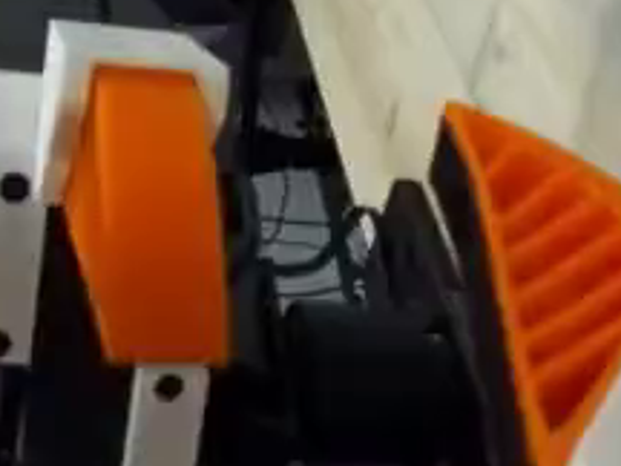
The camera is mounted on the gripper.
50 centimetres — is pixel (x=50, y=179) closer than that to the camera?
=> yes
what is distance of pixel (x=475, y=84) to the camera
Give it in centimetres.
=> 45.8 centimetres
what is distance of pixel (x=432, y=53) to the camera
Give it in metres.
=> 0.508 metres
